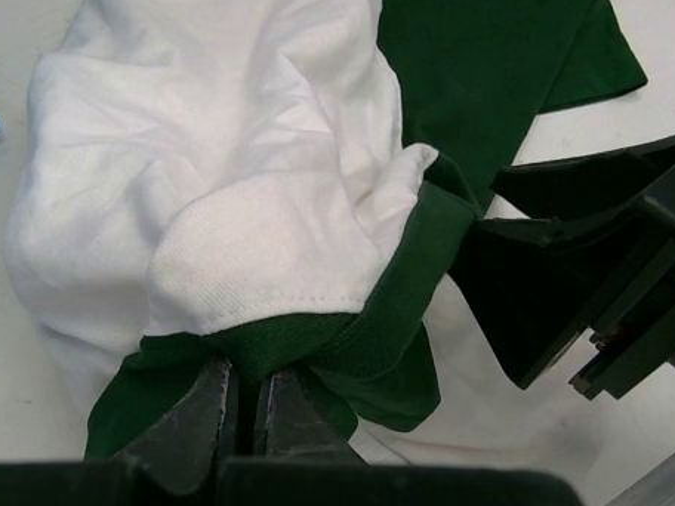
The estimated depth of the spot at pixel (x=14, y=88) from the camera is 0.314 m.
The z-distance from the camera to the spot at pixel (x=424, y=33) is 0.376 m.
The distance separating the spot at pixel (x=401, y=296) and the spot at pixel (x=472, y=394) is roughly 0.193 m.
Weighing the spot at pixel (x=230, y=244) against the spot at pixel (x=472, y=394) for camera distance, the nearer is the spot at pixel (x=230, y=244).
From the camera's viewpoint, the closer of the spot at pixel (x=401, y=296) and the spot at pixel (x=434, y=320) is the spot at pixel (x=401, y=296).
